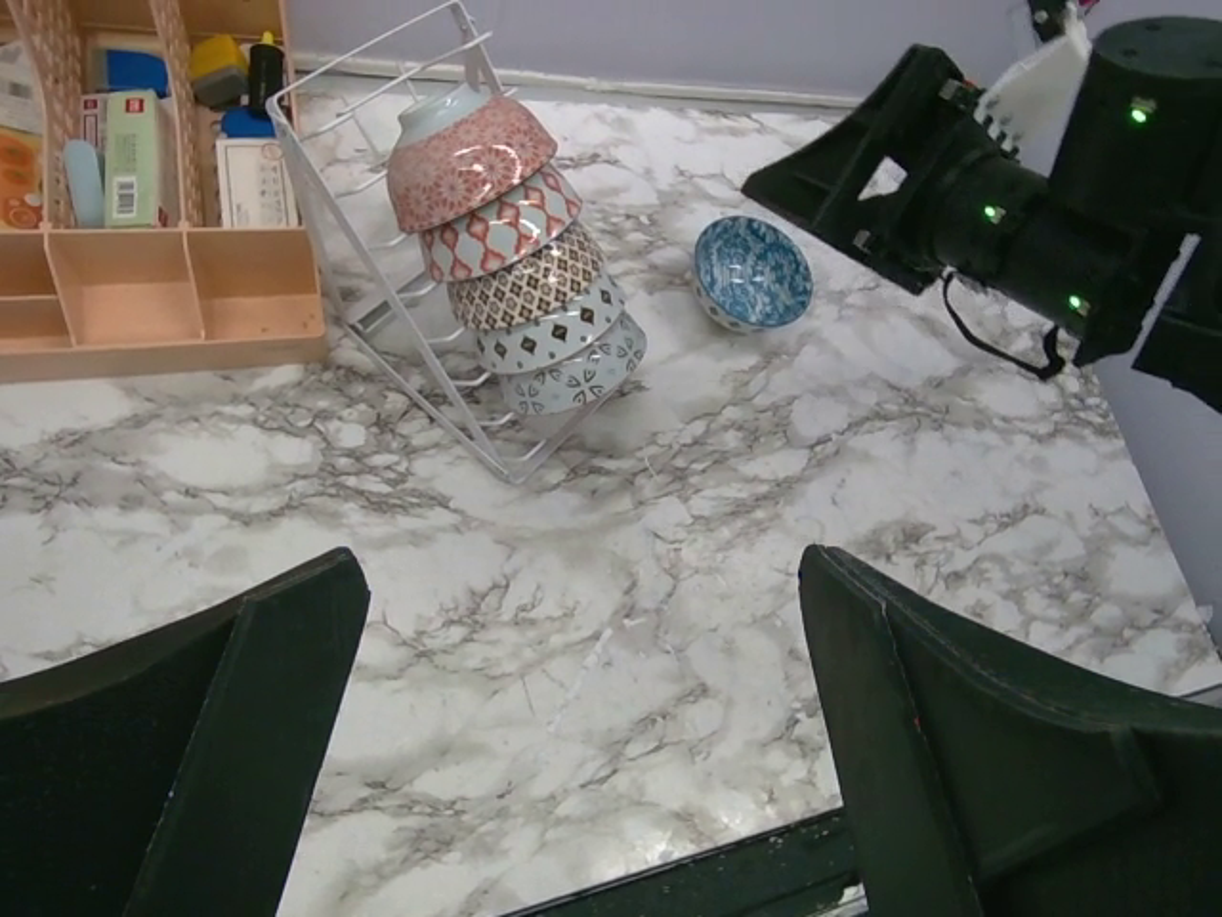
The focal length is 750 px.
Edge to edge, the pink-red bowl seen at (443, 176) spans 0.049 meters.
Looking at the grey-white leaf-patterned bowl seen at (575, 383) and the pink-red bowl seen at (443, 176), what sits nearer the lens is the pink-red bowl.
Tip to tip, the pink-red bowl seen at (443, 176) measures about 0.103 meters.
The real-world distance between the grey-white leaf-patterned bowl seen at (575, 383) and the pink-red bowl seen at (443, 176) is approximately 0.156 meters.
